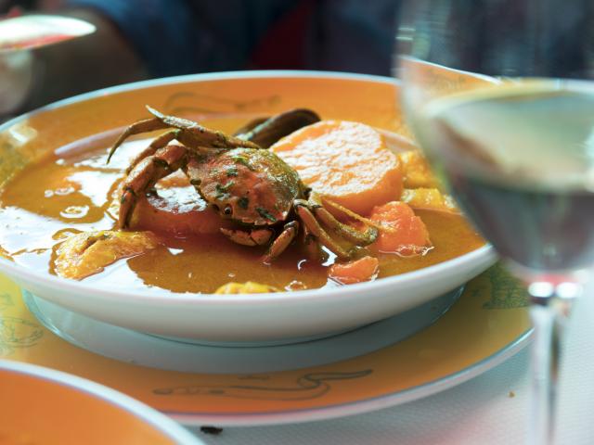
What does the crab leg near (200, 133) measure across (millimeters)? Approximately 10 mm.
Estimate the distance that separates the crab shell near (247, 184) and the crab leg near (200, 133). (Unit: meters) Approximately 0.038 m.
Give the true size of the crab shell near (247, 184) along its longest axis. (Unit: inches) Approximately 2.0 in.
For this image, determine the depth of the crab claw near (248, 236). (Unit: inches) Approximately 21.1 in.
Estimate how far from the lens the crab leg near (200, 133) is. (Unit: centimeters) Approximately 54.9 cm.
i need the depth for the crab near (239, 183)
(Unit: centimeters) Approximately 52.7 cm.
